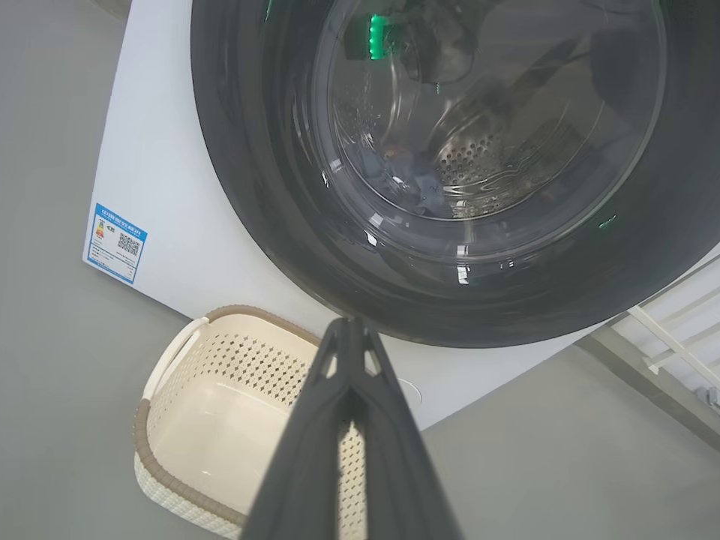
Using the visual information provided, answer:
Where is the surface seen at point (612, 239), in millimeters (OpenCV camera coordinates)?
(230, -27, 329)

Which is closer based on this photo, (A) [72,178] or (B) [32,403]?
(B) [32,403]

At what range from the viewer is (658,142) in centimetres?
28.4

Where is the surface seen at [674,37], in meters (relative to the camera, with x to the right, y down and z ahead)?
(0.225, -0.167, 0.245)

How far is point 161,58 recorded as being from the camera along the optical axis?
1.048ft

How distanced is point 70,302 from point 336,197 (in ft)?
1.217

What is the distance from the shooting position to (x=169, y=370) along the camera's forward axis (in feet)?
1.183

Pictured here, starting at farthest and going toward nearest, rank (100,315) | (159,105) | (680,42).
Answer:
(100,315) → (159,105) → (680,42)

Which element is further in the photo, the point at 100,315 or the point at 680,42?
the point at 100,315

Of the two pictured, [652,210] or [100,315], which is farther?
[100,315]

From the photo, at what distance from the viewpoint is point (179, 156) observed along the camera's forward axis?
0.371 m

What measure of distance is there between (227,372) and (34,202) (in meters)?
0.378

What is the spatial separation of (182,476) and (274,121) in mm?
393

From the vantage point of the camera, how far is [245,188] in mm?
348

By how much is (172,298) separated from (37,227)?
216 millimetres

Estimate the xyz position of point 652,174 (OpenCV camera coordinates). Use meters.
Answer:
(0.243, -0.079, 0.295)

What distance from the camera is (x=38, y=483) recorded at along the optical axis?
1.074 ft

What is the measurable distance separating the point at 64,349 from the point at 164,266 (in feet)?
0.467

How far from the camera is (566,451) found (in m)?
0.871

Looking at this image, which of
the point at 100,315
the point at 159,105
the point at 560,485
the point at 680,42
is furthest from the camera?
the point at 560,485

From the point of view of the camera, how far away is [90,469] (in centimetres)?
35.7

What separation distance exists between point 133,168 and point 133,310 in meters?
0.209

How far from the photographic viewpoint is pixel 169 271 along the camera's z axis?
0.468m
